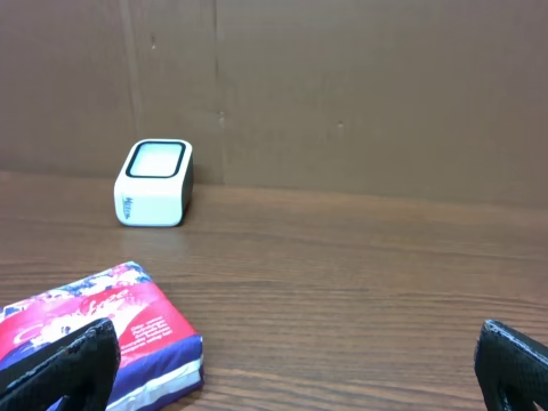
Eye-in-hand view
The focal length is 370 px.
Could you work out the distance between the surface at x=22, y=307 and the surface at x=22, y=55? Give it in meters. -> 0.505 meters
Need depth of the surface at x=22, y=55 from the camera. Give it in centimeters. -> 61.1 centimeters
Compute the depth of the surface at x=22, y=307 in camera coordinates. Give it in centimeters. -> 28.3 centimeters
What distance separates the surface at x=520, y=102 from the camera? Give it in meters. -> 0.537 meters
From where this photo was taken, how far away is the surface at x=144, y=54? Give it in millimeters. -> 584 millimeters
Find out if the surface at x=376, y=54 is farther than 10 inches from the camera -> yep
